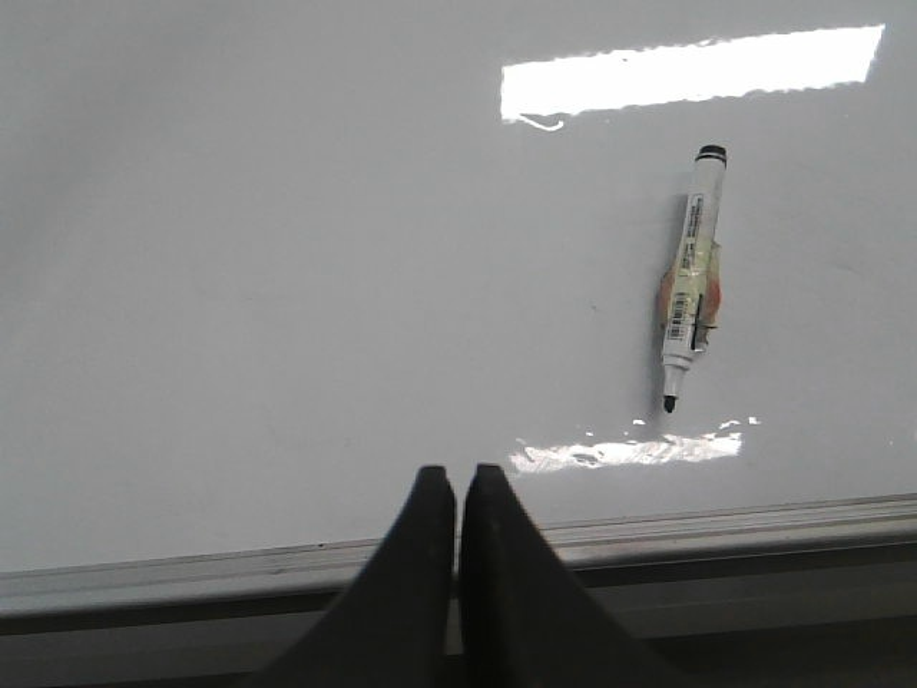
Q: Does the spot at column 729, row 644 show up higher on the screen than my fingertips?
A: No.
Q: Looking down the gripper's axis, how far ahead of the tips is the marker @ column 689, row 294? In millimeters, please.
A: Around 223 millimeters to go.
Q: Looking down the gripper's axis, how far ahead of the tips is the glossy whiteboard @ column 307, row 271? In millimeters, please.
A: Around 257 millimeters to go.
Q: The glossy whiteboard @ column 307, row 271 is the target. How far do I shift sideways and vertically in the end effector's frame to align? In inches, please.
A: Go 3.0 inches left and 1.4 inches down.
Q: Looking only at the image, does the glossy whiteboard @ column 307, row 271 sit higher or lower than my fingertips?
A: In the image, the glossy whiteboard @ column 307, row 271 appears higher than the fingertips.
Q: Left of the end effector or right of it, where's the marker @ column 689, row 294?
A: I'm going with right.
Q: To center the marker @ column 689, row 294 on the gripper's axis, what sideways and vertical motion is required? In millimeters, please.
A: Shift 114 millimeters right and 38 millimeters down.
